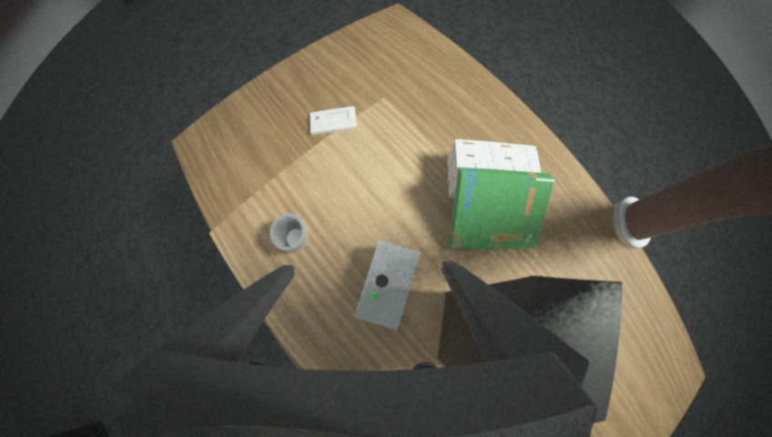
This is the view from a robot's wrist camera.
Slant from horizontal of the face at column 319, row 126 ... 1°
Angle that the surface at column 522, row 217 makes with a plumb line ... 46°
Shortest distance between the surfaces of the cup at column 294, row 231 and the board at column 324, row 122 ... 14.2cm
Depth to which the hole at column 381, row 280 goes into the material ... 2.7cm
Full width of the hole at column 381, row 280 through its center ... 1.6cm
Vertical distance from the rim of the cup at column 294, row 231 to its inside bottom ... 4.0cm
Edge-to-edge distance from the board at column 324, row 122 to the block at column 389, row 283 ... 18.7cm
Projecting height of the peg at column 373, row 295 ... 6.0cm
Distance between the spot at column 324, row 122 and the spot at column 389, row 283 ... 26.5cm
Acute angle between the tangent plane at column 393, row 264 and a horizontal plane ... 0°
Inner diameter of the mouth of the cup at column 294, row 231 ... 3.9cm
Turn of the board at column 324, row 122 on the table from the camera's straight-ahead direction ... 82°
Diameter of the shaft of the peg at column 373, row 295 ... 0.6cm
